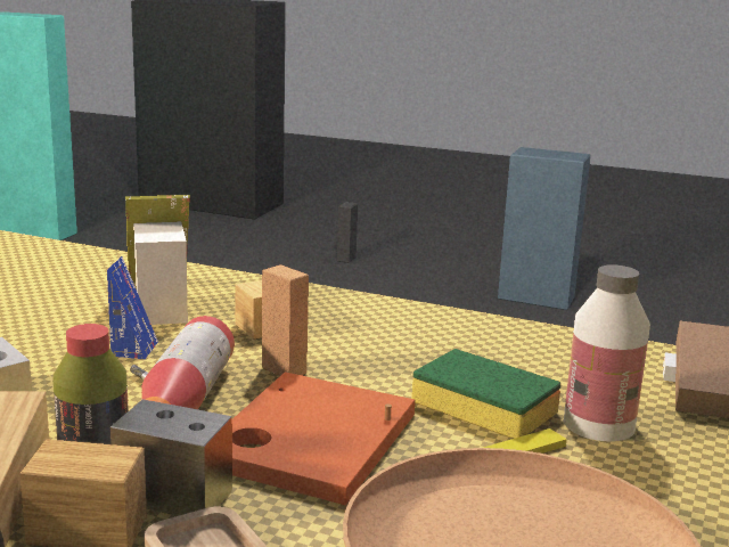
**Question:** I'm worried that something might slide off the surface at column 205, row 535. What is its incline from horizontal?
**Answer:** 0°.

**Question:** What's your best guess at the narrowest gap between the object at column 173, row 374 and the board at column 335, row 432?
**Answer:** 2.9 centimetres.

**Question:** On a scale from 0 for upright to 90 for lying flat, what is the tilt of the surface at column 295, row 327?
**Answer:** 0°.

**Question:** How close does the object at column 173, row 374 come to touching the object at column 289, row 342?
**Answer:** 2.5 centimetres.

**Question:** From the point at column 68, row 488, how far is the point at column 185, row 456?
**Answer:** 8.0 centimetres.

